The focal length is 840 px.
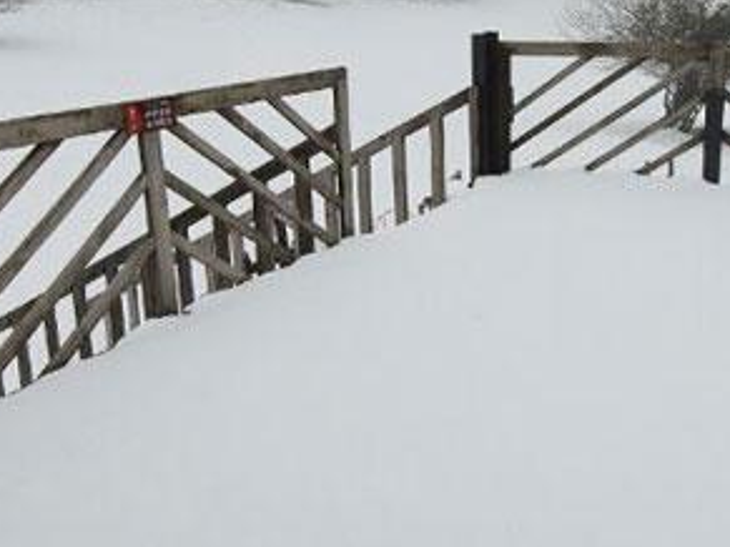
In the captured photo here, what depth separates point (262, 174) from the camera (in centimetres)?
645

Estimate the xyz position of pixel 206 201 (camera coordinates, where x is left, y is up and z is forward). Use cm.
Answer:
(101, 47, 548)

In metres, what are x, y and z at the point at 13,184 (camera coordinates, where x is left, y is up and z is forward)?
(1.76, 0.46, 4.32)

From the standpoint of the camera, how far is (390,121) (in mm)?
22084

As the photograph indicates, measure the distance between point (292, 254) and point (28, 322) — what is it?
2.20 meters

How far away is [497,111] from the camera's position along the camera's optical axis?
8.49m

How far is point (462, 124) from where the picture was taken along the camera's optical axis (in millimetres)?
27155

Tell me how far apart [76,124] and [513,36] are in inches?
1809

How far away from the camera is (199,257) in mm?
5386

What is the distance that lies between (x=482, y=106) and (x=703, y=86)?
214 cm

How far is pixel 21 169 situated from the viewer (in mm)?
4345

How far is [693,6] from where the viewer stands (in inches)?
896

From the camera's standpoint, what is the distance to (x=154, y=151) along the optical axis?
4.86 metres

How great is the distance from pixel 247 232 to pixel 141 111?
1.21 meters

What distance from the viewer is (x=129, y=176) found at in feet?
55.9

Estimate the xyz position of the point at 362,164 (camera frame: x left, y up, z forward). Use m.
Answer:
(0.01, 0.99, 7.48)
